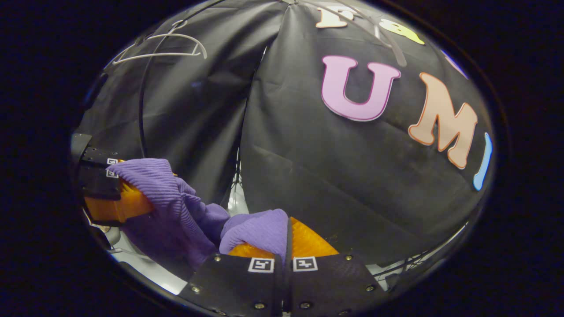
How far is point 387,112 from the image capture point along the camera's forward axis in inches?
14.26

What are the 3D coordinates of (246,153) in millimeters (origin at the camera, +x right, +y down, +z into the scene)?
(-204, -53, 777)

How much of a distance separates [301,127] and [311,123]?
0.175 ft

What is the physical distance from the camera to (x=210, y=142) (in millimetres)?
669

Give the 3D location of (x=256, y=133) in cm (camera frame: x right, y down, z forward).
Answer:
(-13.7, -16.9, 71.0)

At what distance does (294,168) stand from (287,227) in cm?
55.6

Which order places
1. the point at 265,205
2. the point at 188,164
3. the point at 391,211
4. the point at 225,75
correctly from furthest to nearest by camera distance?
the point at 265,205 → the point at 188,164 → the point at 225,75 → the point at 391,211

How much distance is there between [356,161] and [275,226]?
19.34 inches

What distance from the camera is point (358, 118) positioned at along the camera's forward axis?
445mm

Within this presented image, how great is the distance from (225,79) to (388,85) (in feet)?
2.265

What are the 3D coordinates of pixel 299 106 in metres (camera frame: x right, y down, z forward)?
(0.072, -0.278, 0.569)

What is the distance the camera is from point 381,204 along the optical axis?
0.456 m

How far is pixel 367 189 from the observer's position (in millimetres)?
488

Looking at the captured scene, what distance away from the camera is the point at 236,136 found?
730 mm

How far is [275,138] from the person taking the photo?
2.221ft

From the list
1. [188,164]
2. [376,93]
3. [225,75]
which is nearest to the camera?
[376,93]

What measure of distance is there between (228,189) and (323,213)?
0.642 m

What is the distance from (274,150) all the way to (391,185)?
56.3 cm

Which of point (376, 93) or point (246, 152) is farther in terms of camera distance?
point (246, 152)

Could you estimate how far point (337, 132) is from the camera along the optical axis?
51.5cm

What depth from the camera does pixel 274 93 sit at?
610mm

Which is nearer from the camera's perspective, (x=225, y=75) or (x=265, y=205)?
(x=225, y=75)

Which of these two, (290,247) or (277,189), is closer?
(290,247)
